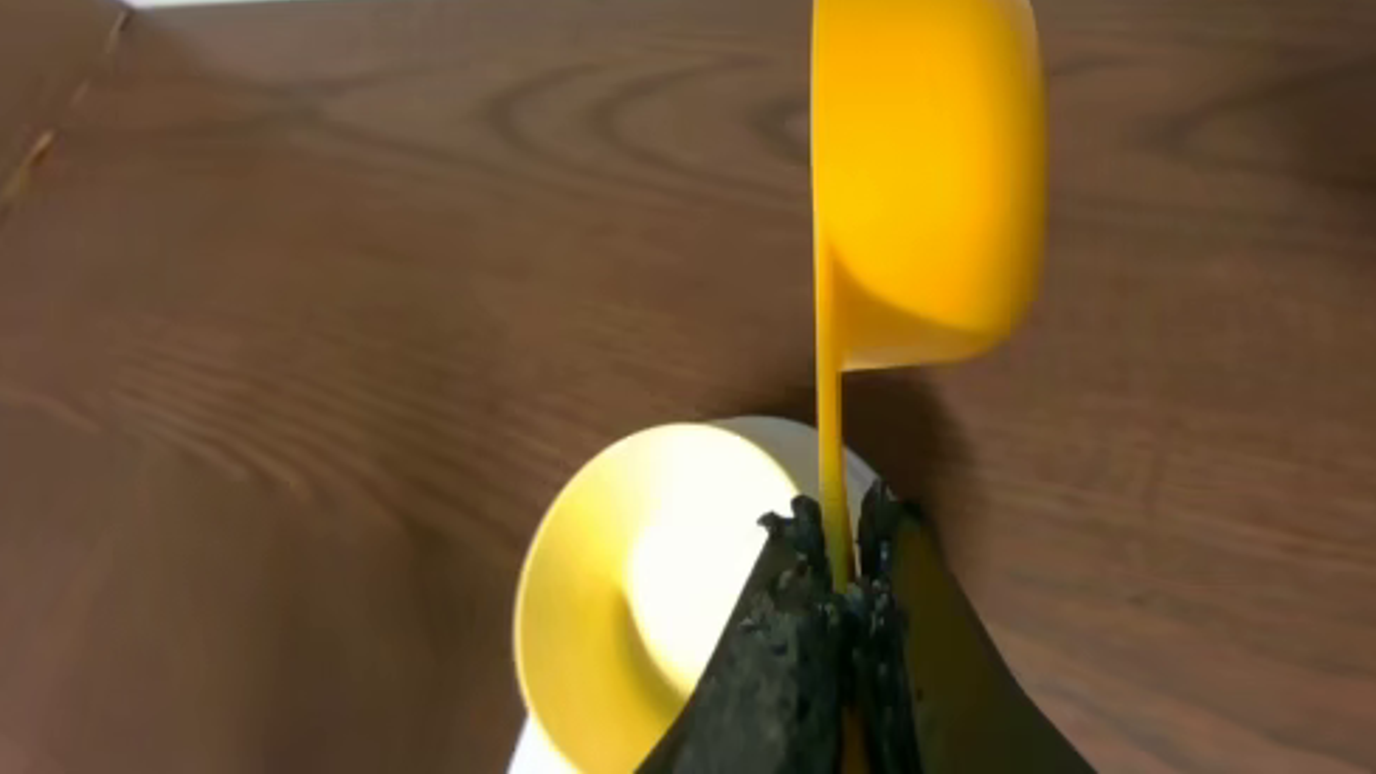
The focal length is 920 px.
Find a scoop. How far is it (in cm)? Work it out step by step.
Location: (927, 68)
Edges: (814, 260), (1039, 260)
Size in the image = 1039 − 814 = 225 px
Physical size ≈ 2.6 cm
Distance from the camera = focal length × physical size ÷ size in the image = 920 × 2.6 ÷ 225 = 10.6 cm
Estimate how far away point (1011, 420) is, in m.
0.368
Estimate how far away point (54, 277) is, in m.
0.697
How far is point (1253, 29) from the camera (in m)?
0.400
